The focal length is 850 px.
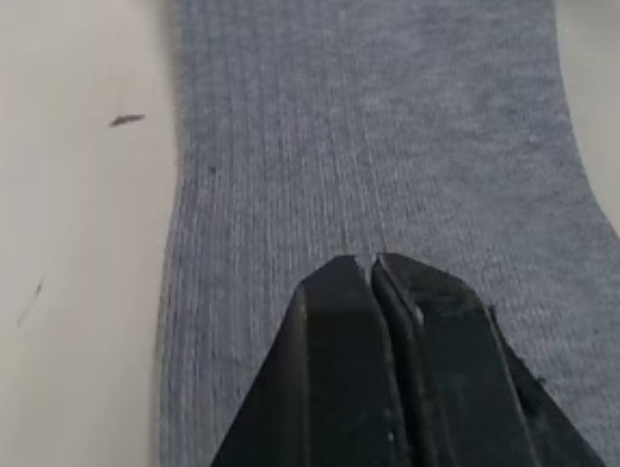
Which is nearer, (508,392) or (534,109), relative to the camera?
(508,392)

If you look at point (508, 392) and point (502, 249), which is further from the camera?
point (502, 249)

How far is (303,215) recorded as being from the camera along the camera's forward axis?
0.14m

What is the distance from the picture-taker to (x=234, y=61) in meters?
0.17

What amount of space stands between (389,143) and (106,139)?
5.8cm

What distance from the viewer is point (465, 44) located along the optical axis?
173 mm

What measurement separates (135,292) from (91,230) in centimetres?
1.8

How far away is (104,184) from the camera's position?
16.3cm

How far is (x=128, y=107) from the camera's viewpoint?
177 mm

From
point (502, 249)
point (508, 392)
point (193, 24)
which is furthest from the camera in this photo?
point (193, 24)

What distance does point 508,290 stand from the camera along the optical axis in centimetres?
13.2

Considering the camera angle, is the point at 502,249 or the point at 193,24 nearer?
the point at 502,249

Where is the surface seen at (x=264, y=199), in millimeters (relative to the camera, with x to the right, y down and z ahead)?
(-8, -6, 147)

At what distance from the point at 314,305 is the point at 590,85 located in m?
0.12

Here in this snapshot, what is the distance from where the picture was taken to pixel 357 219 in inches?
5.60

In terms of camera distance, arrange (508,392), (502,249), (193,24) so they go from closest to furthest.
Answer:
(508,392) < (502,249) < (193,24)

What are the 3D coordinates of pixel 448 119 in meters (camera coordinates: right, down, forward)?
(0.026, -0.021, 0.159)

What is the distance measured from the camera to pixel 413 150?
153 mm

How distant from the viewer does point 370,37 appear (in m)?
0.17

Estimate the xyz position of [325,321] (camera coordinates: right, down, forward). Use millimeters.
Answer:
(1, 8, 75)

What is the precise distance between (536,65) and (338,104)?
4.3cm

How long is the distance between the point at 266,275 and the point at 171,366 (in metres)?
0.02

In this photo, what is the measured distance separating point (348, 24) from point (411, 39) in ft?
0.04
